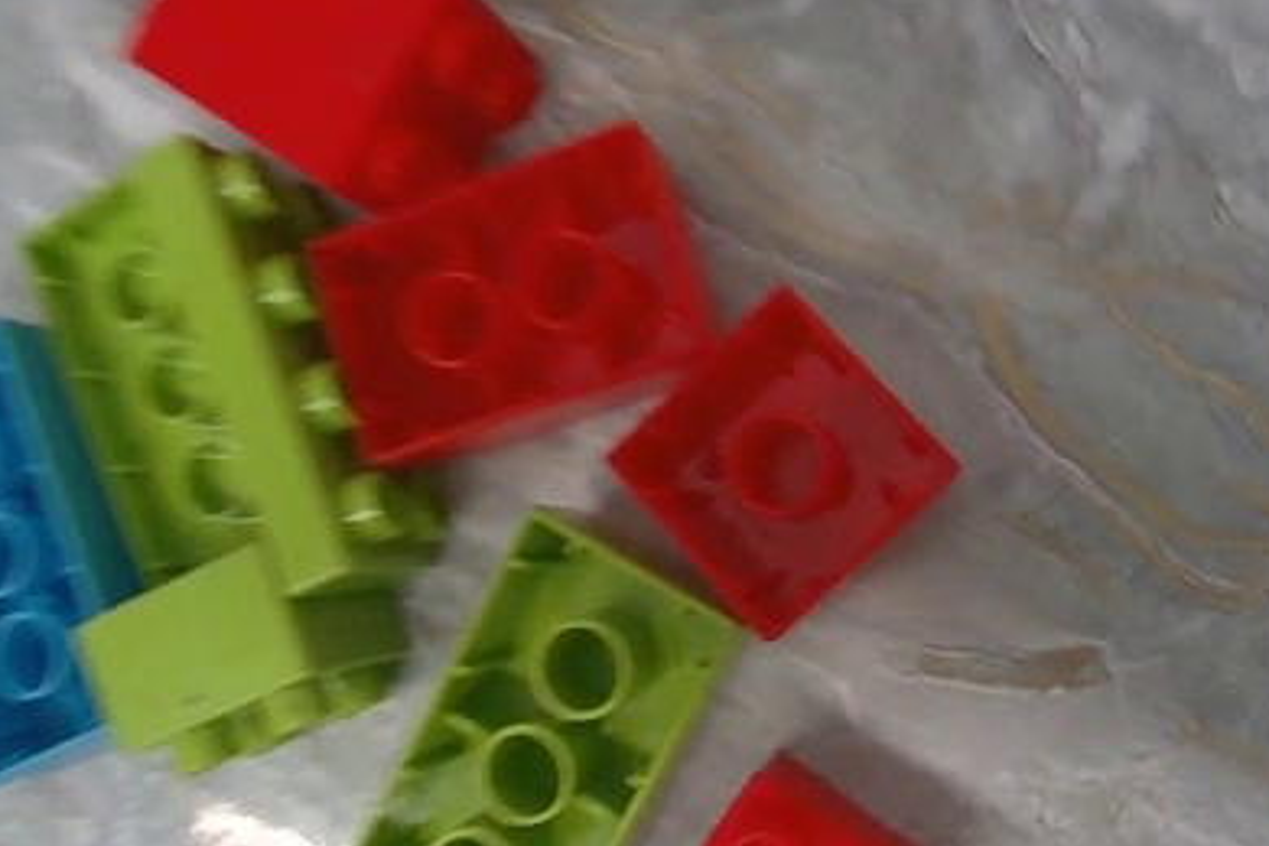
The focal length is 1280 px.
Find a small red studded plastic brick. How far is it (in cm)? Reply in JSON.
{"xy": [779, 463], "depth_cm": 16.1}
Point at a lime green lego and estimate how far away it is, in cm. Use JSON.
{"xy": [584, 675], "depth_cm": 17.1}
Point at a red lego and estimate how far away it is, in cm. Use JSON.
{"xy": [317, 30], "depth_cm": 16.3}
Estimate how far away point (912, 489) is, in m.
0.15
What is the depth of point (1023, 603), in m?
0.17
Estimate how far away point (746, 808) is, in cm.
16.2
